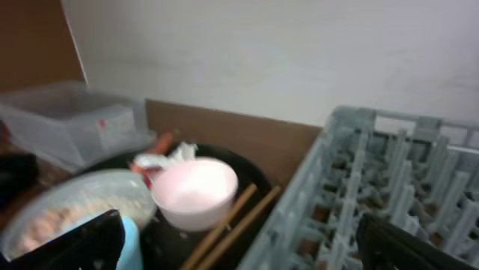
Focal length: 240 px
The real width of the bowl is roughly 114 mm.
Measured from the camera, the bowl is 393 mm away.
